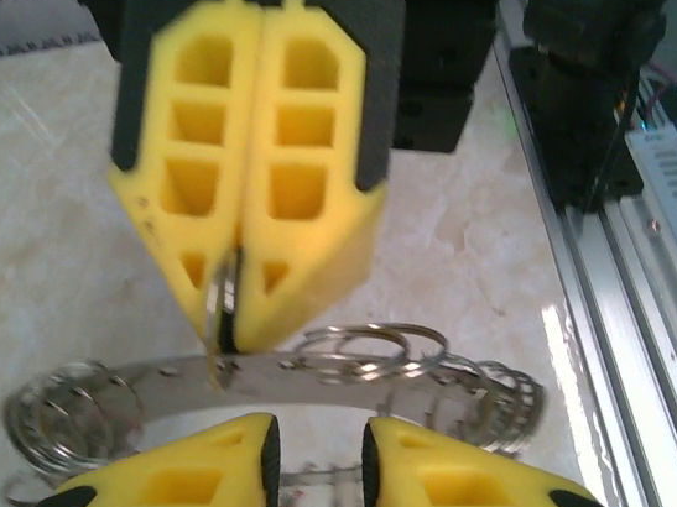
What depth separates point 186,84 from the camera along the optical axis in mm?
87

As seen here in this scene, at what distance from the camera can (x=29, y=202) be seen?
497 millimetres

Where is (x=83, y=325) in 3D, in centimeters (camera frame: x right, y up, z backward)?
(-22.0, -6.2, -40.8)

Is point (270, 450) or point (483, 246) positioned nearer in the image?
point (270, 450)

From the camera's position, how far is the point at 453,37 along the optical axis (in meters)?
0.122

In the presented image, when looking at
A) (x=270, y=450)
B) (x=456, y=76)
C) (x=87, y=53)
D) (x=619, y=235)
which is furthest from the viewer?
(x=87, y=53)

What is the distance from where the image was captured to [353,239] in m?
0.088

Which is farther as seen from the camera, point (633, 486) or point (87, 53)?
point (87, 53)

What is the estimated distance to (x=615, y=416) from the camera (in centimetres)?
31.8

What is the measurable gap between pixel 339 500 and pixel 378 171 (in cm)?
28.6

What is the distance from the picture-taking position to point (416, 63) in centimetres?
12.9

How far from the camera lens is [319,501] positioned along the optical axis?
0.313 metres

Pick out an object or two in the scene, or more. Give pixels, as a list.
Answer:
- keyring (338, 380)

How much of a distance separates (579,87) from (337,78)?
1.226 ft

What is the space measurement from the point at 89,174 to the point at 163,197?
486 millimetres

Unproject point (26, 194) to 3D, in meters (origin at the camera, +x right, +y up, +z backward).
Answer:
(-0.333, 0.063, -0.503)

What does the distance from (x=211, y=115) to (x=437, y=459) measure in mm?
70

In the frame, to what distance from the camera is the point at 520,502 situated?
0.062 meters
